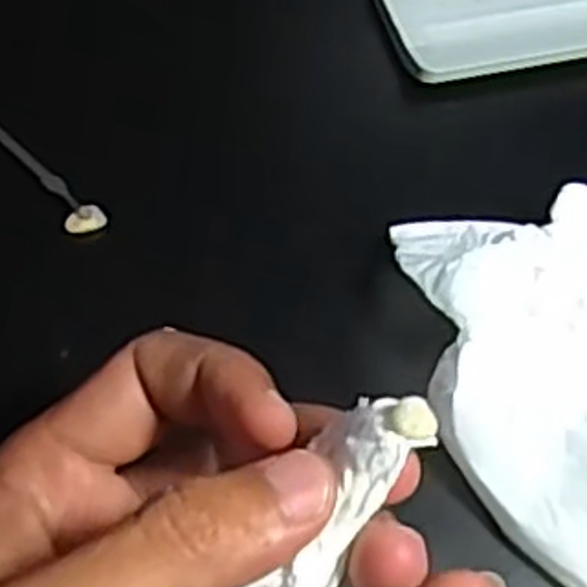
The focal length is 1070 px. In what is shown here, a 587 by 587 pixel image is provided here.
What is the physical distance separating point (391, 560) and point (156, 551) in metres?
0.04

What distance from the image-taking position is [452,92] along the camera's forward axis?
0.36 metres

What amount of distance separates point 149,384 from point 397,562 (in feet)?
0.21

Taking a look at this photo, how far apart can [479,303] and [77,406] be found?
0.12 m

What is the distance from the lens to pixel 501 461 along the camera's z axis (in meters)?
0.27

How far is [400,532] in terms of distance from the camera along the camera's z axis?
7.45 inches

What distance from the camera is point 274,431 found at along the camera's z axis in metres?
0.20

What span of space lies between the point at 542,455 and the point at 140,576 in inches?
5.45

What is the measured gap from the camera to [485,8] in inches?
14.67

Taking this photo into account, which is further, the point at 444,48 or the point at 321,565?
the point at 444,48

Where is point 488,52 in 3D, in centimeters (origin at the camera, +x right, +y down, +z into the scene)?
(6.4, -7.9, 36.3)

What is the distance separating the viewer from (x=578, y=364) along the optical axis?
0.29m

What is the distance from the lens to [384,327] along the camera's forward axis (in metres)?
0.32

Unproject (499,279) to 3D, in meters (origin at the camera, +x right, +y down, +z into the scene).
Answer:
(0.056, -0.003, 0.291)

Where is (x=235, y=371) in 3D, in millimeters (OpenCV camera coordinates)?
(-11, 15, 205)

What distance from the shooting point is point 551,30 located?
37.2cm

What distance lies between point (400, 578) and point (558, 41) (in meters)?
0.24

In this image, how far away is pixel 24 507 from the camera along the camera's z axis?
21.1cm
